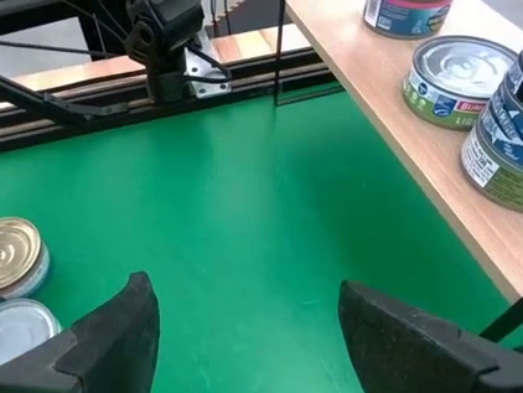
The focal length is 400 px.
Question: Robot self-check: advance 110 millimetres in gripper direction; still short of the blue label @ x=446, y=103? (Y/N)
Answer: Y.

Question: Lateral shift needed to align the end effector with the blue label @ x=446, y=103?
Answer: Right: 164 millimetres.

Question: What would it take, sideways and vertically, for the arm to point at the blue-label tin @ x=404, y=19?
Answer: Right: 170 millimetres; up: 107 millimetres.

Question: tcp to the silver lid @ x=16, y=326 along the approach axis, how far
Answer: 213 millimetres.

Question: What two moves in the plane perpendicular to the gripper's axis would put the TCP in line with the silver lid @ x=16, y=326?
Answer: Left: 194 millimetres; down: 159 millimetres.

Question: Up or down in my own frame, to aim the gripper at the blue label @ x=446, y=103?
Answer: Up.

